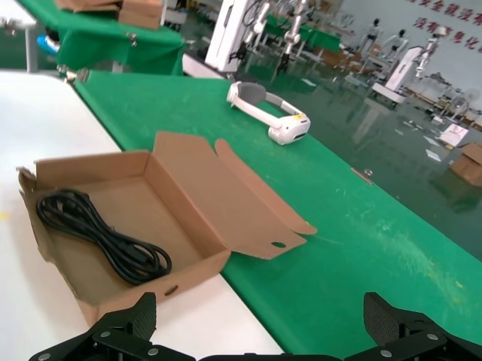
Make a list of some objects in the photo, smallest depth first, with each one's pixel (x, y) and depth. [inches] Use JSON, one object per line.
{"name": "black coiled cable", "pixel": [71, 212], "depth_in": 14.9}
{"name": "open cardboard box", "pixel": [200, 205], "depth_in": 17.9}
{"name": "white headset", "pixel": [245, 96], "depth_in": 32.9}
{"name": "brown cardboard box", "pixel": [126, 16], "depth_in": 48.2}

